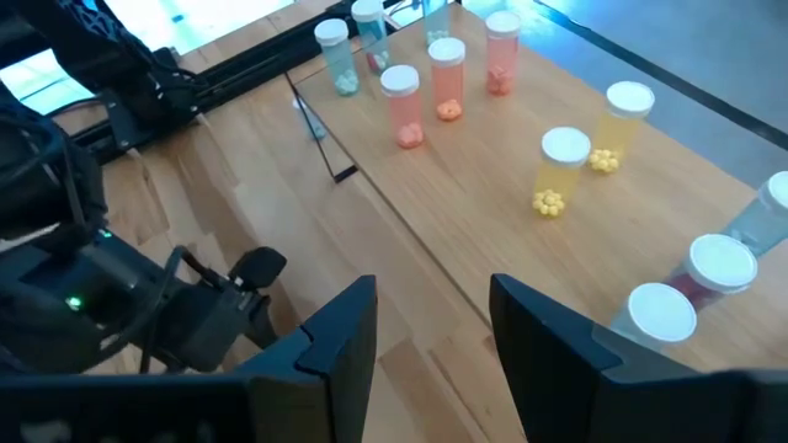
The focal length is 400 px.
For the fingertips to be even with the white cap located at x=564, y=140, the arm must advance 0.132 metres.
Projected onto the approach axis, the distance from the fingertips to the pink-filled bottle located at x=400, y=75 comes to 0.198 metres.
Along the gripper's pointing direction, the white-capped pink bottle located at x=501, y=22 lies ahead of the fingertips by 0.229 metres.
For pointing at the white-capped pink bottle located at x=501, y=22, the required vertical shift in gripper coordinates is up.
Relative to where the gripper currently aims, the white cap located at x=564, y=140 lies 0.082 metres right and 0.019 metres up.
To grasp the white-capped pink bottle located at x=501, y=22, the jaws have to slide right.
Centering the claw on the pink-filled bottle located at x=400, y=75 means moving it 0.012 metres left and 0.053 metres up.
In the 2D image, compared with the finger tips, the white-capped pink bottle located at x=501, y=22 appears higher.
